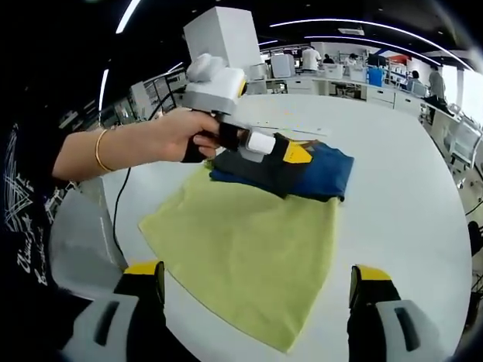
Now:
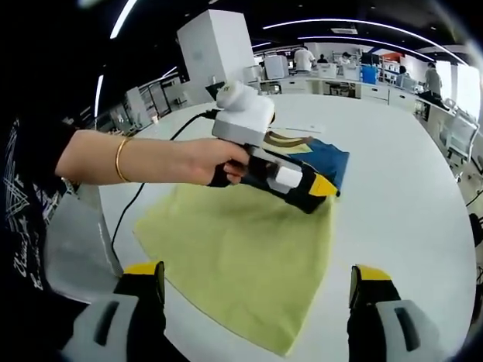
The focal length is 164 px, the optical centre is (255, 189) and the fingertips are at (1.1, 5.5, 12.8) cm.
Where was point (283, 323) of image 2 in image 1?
[286, 322]
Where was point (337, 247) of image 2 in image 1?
[340, 250]
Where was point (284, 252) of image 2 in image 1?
[288, 254]
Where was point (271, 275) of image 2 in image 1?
[276, 276]
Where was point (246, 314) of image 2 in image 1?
[252, 313]
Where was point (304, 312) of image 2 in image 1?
[306, 311]
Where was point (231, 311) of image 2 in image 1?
[238, 309]
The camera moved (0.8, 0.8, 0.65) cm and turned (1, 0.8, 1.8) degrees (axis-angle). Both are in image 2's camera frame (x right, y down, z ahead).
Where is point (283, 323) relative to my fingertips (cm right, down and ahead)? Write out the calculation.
Match in image 1: (286, 322)
Lens distortion: too large to triangulate
Estimated depth ≈ 12.9 cm
Right of the camera ≈ 3.0 cm
Down from the camera ≈ 14.3 cm
Offset = (right, down, depth) - fingertips = (3.0, 14.3, 12.9) - (1.1, 5.5, 12.8) = (1.9, 8.8, 0.1) cm
Between the fingers? no
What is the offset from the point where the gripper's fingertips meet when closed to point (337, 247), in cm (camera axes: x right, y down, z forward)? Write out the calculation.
Match in image 1: (340, 250)
Lens distortion: too large to triangulate
Estimated depth ≈ 18.4 cm
Right of the camera ≈ 10.6 cm
Down from the camera ≈ 7.5 cm
Offset = (right, down, depth) - fingertips = (10.6, 7.5, 18.4) - (1.1, 5.5, 12.8) = (9.5, 2.0, 5.6) cm
Between the fingers? no
